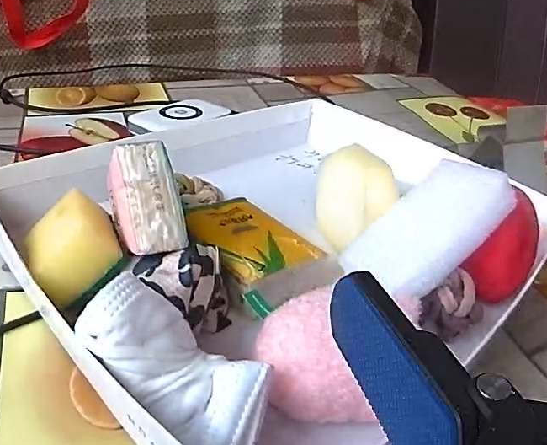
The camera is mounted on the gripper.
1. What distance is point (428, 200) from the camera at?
26.1 cm
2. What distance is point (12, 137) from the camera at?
41.8 cm
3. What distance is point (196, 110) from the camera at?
48.4 cm
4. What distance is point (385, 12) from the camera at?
71.8 cm
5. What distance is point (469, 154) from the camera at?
44.3 cm
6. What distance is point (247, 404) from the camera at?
16.8 cm
